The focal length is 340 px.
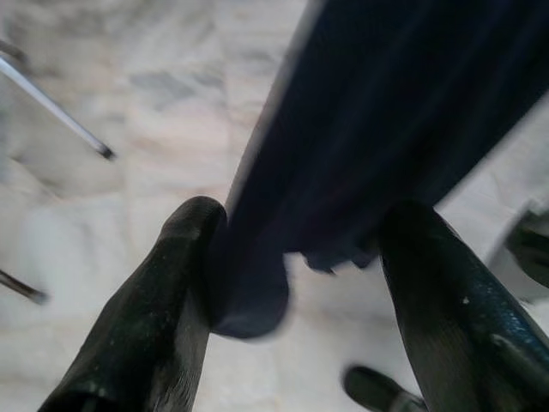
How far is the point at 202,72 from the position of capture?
894mm

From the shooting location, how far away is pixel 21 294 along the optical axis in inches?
29.33

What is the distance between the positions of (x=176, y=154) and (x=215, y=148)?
0.325 ft

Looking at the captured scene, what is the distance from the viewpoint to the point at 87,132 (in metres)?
0.794

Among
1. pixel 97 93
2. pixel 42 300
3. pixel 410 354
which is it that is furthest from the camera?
pixel 97 93

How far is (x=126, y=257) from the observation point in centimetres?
78.7

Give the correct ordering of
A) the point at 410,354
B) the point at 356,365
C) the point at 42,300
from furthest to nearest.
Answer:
the point at 42,300, the point at 356,365, the point at 410,354

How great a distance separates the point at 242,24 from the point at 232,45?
0.227 feet

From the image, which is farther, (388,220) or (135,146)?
(135,146)

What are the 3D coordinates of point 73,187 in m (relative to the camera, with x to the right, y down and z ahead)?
(-0.500, -0.050, 0.840)

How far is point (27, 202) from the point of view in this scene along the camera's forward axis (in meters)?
0.840

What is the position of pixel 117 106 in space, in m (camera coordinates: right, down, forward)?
(-0.413, -0.263, 0.888)

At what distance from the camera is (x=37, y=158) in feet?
2.843

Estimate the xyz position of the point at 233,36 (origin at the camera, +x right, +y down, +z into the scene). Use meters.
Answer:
(-0.115, -0.458, 0.914)

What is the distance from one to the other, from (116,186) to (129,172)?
0.157 feet

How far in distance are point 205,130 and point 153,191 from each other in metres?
0.196

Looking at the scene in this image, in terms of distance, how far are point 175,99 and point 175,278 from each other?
0.897 m

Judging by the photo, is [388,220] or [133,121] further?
[133,121]

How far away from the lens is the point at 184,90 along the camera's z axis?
2.903 ft

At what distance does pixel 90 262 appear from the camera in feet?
2.598

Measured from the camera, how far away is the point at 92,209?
32.42 inches

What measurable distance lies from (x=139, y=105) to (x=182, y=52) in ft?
0.600
